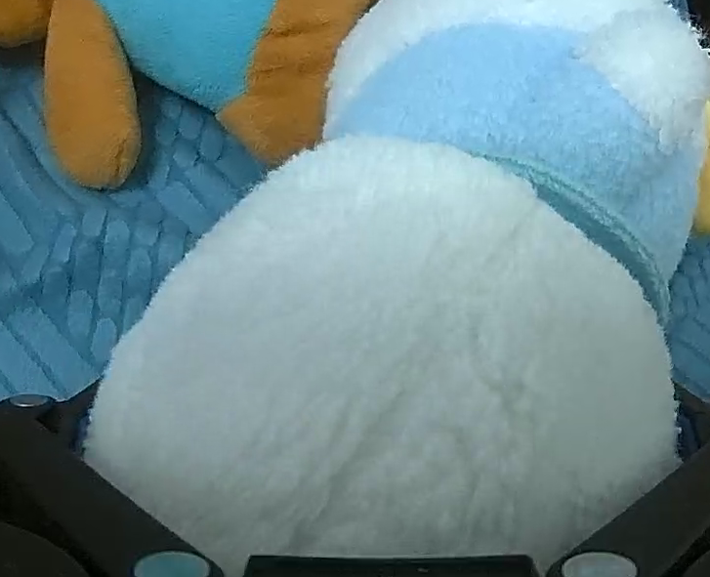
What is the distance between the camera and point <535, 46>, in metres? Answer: Approx. 0.136 m.
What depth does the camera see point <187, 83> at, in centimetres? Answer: Approx. 21.6 cm.
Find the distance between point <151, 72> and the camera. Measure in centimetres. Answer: Approx. 22.0 cm.
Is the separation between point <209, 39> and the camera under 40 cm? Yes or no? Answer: Yes.
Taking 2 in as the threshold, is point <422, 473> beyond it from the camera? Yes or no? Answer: Yes.
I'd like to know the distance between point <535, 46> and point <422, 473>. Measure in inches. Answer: Approx. 3.5 in.
